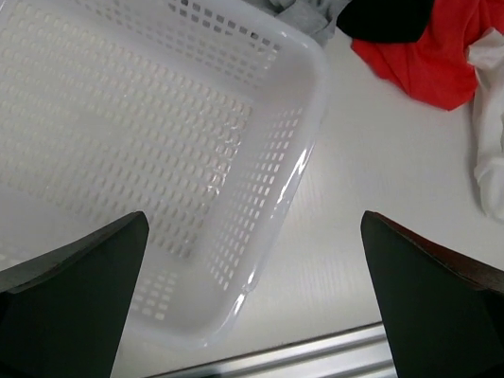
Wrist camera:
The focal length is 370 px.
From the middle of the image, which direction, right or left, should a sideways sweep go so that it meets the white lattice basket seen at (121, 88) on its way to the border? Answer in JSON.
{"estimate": "left"}
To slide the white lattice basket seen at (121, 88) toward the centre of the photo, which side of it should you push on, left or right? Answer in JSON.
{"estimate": "left"}
